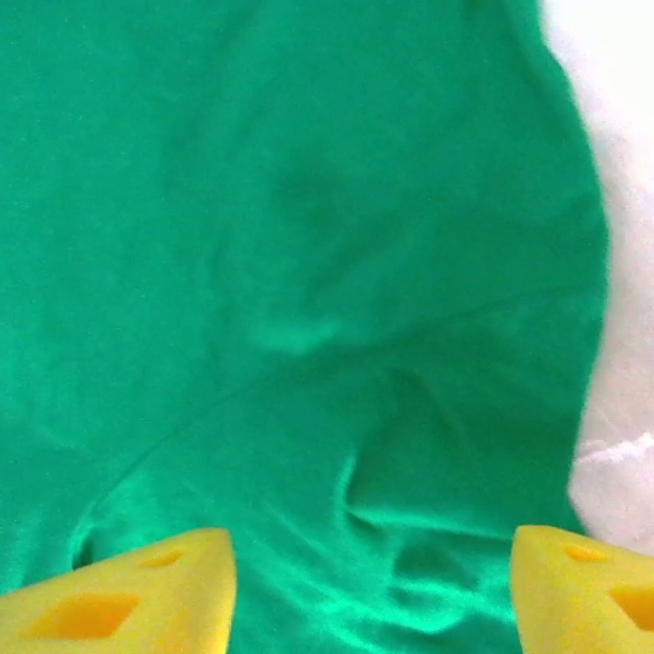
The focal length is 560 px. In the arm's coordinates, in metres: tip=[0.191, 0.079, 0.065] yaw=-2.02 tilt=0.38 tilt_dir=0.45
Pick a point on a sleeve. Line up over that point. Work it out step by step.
Sleeve: at (483, 414)
Where the gripper would land: (427, 444)
Offset right in the picture ≈ 0.013 m
Offset up in the picture ≈ 0.008 m
Picture right, in the arm's axes = (cos(yaw), sin(yaw)) = (cos(-2.02), sin(-2.02)) = (-0.434, -0.901)
Picture up, in the arm's axes = (-sin(yaw), cos(yaw)) = (0.901, -0.434)
Move = offset right * picture right + offset up * picture up = 0.013 * (-0.434, -0.901) + 0.008 * (0.901, -0.434) = (0.002, -0.015) m
Target = tip + move = (0.191, 0.079) + (0.002, -0.015) = (0.193, 0.064) m
Length of the move = sqrt(0.002^2 + (-0.015)^2) = 0.015 m
Lined up before the move (within 0.02 m)? 0.015 < 0.02, so yes
